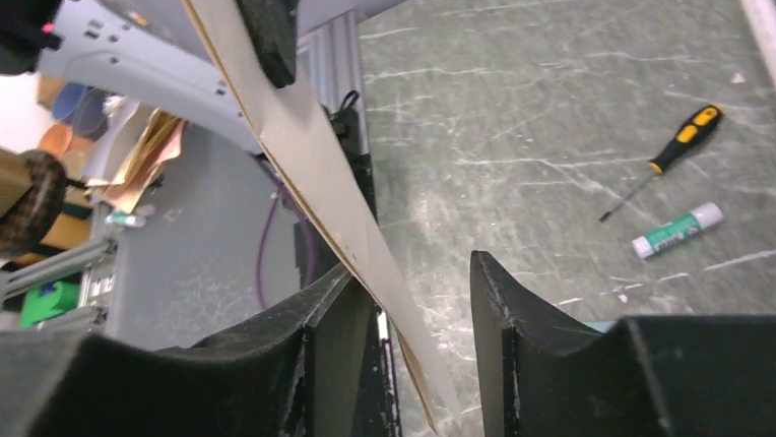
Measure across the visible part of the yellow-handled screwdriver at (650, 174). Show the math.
Real size: about 15.4 cm
Endpoints: (604, 221), (717, 107)
Size in pixels = sqrt((717 - 604)^2 + (221 - 107)^2) = 161 px
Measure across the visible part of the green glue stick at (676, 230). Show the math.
Real size: about 8.4 cm
Endpoints: (635, 251), (719, 209)
Size in pixels = sqrt((719 - 635)^2 + (251 - 209)^2) = 94 px
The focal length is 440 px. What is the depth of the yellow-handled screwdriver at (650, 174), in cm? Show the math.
Depth = focal length * real size / size in pixels = 440 * 15.4 / 161 = 42.1 cm
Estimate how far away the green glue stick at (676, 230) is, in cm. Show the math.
Depth = focal length * real size / size in pixels = 440 * 8.4 / 94 = 39.3 cm
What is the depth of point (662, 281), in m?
0.420
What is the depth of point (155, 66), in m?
0.390
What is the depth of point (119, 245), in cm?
76.3
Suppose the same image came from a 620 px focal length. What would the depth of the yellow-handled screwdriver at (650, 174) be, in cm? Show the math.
Depth = focal length * real size / size in pixels = 620 * 15.4 / 161 = 59.3 cm
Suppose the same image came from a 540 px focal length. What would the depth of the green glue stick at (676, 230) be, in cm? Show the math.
Depth = focal length * real size / size in pixels = 540 * 8.4 / 94 = 48.3 cm
